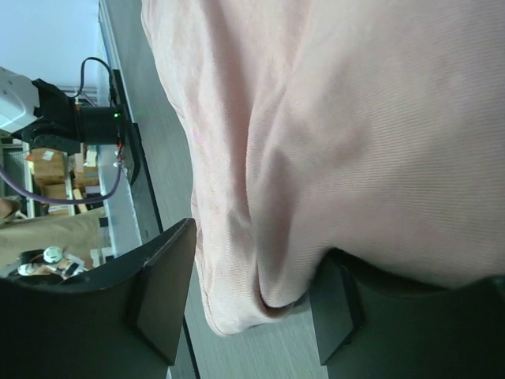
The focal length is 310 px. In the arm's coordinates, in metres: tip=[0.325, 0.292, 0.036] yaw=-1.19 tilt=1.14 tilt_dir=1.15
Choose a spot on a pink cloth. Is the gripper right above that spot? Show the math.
Pink cloth: at (342, 121)
Spot straight below the gripper: (247, 226)
Error right in the image: about 0.056 m
Error up in the image: about 0.048 m
Image right, in the arm's axes = (cos(yaw), sin(yaw)) = (cos(-1.19), sin(-1.19)) = (0.372, -0.928)
Image up, in the arm's axes = (-sin(yaw), cos(yaw)) = (0.928, 0.372)
Move = error right * image right + error up * image up = 0.056 * (0.372, -0.928) + 0.048 * (0.928, 0.372) = (0.065, -0.034) m
Goal = tip + move = (0.325, 0.292) + (0.065, -0.034) = (0.390, 0.258) m
Length of the move = sqrt(0.065^2 + (-0.034)^2) = 0.073 m
Lined up (within 0.02 m)? 0.073 >= 0.02, so no
